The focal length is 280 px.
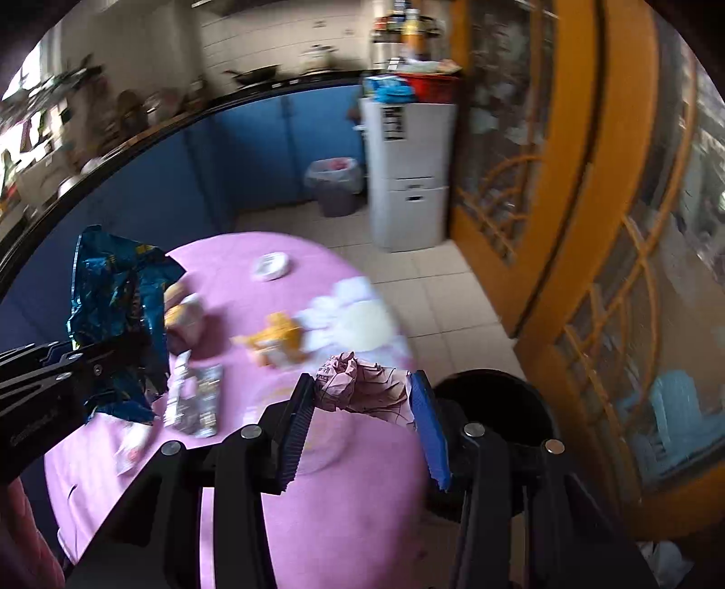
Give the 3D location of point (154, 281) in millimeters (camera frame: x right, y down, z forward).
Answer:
(-111, -14, 118)

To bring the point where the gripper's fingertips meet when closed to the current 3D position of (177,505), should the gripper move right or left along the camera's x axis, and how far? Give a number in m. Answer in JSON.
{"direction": "left", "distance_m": 0.047}

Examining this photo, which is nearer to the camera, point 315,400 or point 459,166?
point 315,400

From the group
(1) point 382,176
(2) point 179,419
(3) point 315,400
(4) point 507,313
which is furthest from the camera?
(1) point 382,176

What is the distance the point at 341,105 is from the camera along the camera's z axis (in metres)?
1.26

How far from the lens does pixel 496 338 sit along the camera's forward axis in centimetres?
93.7

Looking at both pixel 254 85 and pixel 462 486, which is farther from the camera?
pixel 254 85

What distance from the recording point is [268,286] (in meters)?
0.31

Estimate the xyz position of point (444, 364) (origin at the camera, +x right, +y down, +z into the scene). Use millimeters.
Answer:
(272, 191, 889)

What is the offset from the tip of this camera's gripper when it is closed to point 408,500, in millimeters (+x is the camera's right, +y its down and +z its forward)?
(31, 98, 28)

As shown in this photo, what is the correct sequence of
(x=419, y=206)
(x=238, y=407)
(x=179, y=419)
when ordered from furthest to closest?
1. (x=419, y=206)
2. (x=238, y=407)
3. (x=179, y=419)

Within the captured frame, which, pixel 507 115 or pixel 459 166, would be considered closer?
pixel 507 115

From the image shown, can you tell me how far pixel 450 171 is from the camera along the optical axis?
1109 mm

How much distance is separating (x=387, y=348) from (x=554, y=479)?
19.6 cm

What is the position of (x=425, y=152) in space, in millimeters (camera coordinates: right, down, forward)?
(245, -608, 954)

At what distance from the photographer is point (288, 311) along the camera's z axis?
283 millimetres

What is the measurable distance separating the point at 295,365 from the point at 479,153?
1.04 m

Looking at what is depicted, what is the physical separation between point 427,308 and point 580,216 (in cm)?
67.2

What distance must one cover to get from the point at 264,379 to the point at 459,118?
1.22 meters

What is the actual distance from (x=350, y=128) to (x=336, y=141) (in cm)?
11.7

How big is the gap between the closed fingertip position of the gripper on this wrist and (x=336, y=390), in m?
0.02

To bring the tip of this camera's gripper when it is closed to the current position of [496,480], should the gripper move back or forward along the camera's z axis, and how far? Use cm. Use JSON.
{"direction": "back", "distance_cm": 7.6}

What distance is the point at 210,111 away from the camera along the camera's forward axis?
3.681ft

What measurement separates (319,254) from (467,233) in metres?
0.98

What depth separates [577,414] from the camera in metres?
0.53

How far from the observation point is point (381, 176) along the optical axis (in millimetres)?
1032

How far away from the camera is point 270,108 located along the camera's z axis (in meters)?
1.20
